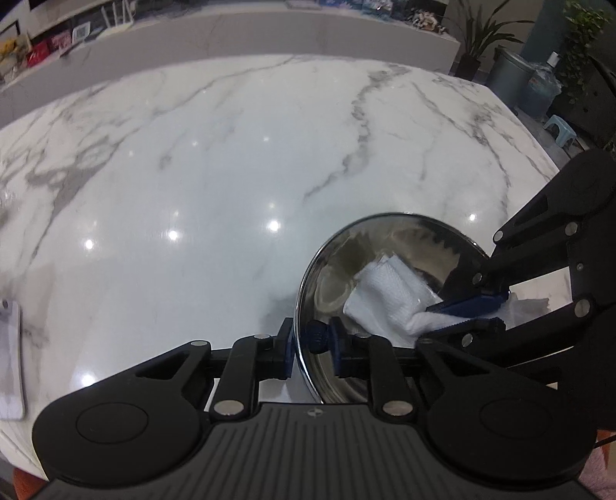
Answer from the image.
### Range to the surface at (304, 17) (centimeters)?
Estimated at 92.7 cm.

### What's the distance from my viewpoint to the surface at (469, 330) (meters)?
0.118 m or so.

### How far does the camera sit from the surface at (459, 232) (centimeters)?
About 15.5 cm.

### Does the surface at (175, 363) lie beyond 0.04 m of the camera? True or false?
True.

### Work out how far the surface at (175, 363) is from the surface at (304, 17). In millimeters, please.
Estimated: 1366 mm.

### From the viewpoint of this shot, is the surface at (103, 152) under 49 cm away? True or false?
True.

